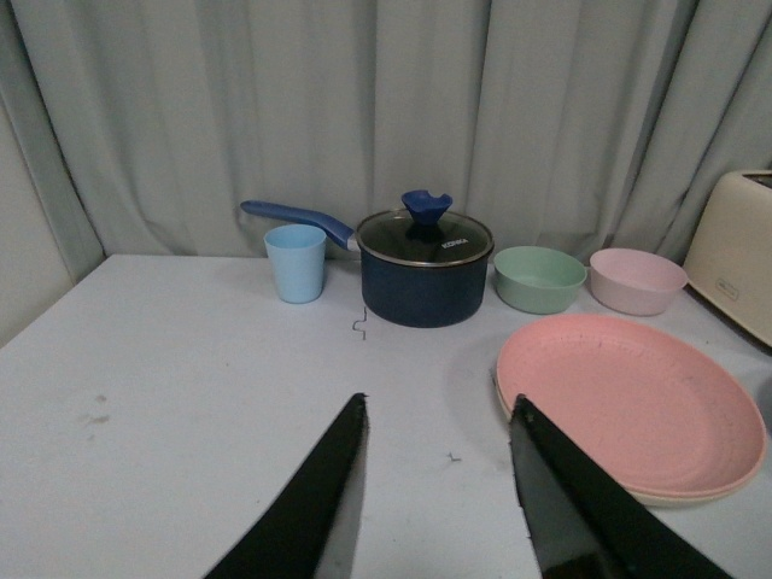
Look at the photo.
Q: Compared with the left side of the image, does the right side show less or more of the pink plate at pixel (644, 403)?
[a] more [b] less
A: a
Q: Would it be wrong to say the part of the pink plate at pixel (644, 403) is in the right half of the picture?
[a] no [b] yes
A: a
